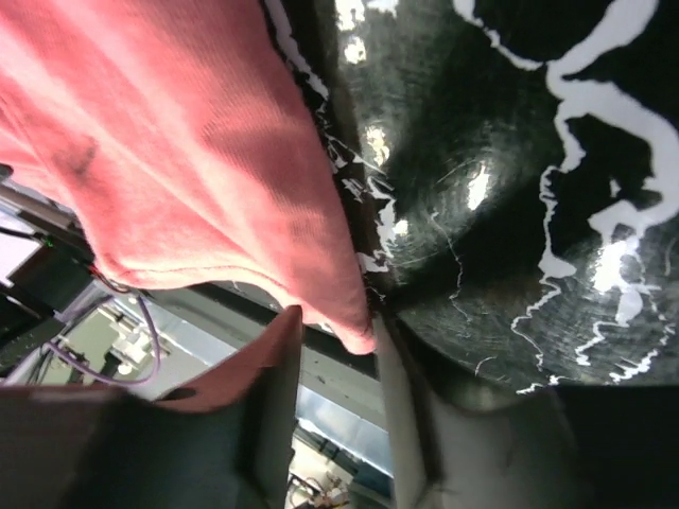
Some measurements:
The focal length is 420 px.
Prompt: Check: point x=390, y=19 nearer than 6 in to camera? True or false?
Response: true

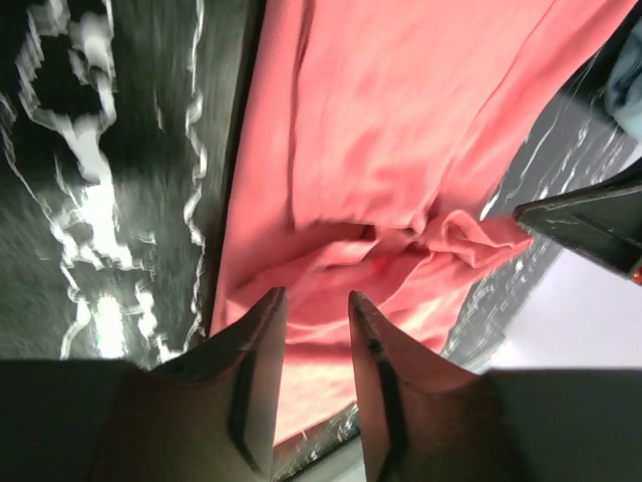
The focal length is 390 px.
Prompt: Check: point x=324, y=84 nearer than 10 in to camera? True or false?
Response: true

